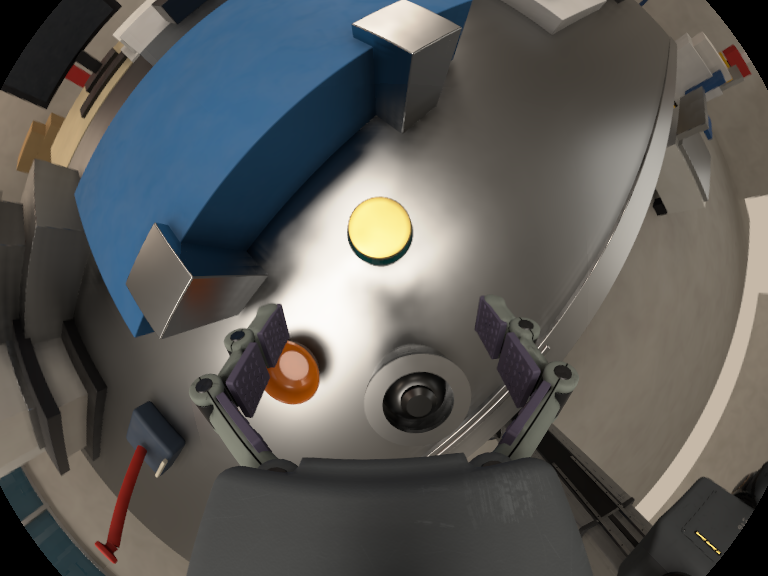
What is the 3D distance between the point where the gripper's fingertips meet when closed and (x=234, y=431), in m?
0.093

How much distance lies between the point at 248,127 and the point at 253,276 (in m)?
0.174

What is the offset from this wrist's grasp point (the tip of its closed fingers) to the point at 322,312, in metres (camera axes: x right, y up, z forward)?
(-0.080, -0.017, 0.199)

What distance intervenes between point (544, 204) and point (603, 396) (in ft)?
5.885

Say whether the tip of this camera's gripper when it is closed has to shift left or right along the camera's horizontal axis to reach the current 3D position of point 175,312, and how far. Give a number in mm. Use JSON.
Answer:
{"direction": "left", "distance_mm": 185}

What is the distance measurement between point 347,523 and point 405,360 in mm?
233

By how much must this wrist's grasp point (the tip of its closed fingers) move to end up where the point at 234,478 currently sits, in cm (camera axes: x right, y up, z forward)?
(-2.9, -2.4, -10.2)

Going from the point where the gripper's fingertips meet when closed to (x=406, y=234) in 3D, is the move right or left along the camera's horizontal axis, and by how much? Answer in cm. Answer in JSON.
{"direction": "right", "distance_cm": 2.3}

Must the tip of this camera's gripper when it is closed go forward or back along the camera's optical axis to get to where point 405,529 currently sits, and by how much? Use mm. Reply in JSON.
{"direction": "back", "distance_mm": 109}

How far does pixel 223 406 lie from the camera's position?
0.230 feet

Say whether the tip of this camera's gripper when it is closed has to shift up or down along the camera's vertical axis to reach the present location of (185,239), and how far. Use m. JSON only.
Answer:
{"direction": "up", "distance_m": 0.063}

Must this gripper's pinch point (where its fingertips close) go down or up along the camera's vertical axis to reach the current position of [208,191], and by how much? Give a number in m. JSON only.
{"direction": "up", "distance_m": 0.104}

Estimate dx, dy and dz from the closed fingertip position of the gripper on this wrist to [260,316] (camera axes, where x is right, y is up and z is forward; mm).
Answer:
(-61, 1, -19)

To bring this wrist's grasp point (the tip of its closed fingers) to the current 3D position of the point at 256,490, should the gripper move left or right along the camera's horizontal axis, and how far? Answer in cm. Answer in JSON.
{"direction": "left", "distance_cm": 2.3}

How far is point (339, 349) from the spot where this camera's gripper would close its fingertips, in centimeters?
22.1

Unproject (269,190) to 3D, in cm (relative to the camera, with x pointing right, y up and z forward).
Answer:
(-13.4, 11.4, 27.0)

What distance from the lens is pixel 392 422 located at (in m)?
0.287

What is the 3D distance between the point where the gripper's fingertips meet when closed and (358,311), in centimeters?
20.2

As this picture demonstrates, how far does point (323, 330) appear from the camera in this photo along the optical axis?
1.115 ft

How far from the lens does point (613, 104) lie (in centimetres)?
31.2
